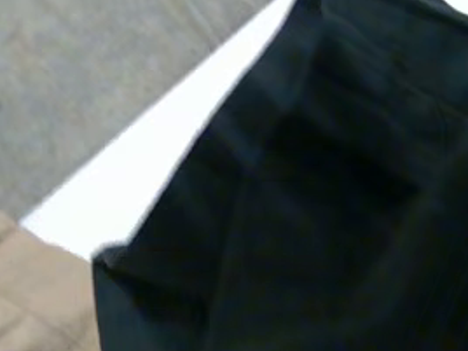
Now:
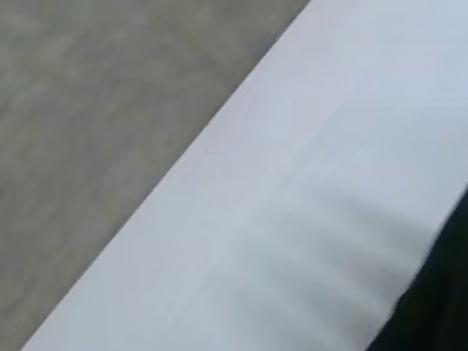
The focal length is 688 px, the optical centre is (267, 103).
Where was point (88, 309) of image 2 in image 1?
[59, 215]
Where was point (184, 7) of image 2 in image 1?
out of view
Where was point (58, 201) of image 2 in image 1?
[47, 121]
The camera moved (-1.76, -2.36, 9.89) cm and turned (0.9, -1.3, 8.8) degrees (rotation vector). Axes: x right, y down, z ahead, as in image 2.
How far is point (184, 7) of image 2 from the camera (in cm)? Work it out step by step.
In image 1: out of view, so can't triangulate
Estimated depth ≈ 60.4 cm
